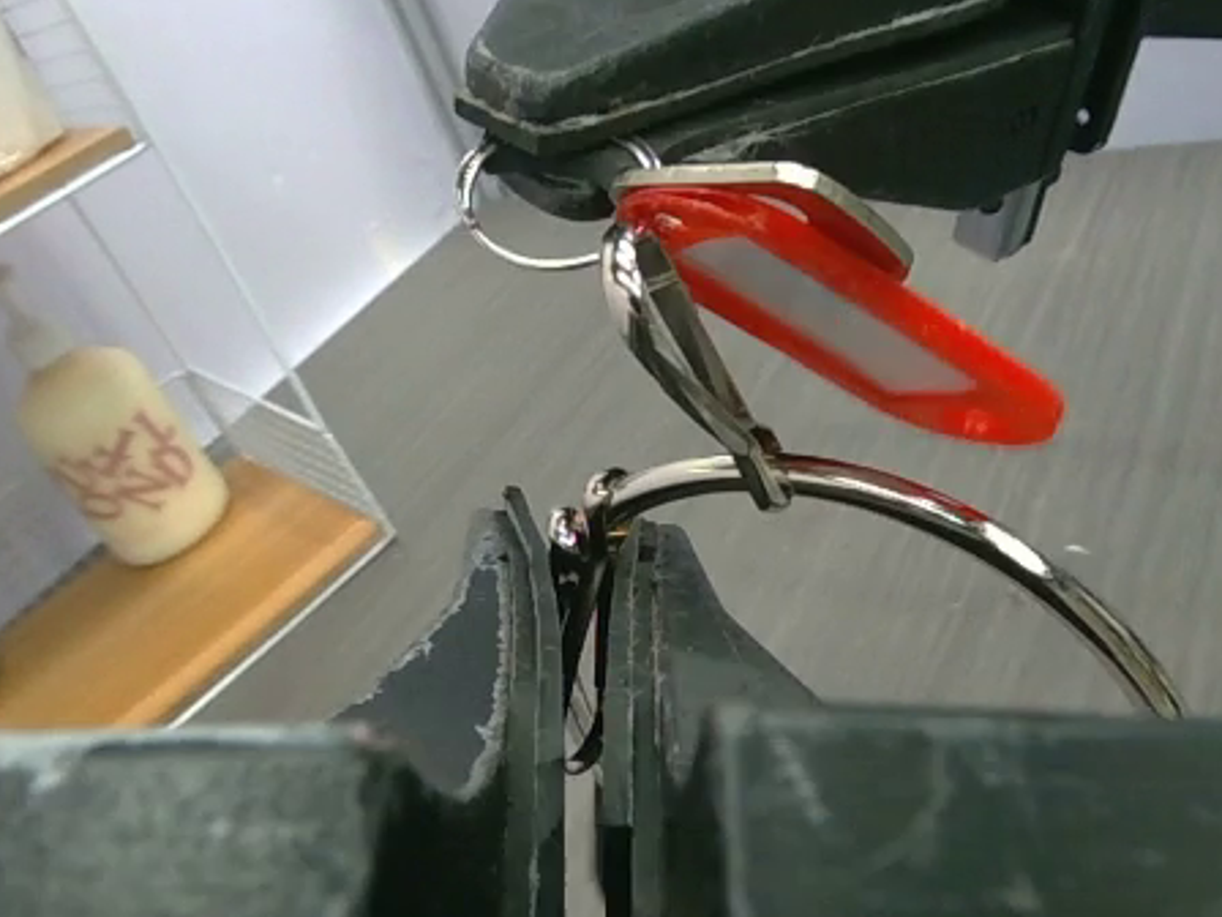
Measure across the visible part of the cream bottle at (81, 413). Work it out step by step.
Actual size ≈ 7.3 cm
Opposite edges: (34, 448), (145, 368)
Size in the image = √((145 - 34)² + (448 - 368)²) = 137 px
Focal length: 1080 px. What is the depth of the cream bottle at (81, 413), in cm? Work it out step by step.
Distance = focal length · actual size / size in the image = 1080 · 7.3 / 137 = 57.5 cm
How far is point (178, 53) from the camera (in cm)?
77.1
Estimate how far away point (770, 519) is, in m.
0.50
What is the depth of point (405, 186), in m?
0.95
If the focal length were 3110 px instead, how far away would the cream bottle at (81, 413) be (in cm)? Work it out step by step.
Distance = focal length · actual size / size in the image = 3110 · 7.3 / 137 = 165.7 cm
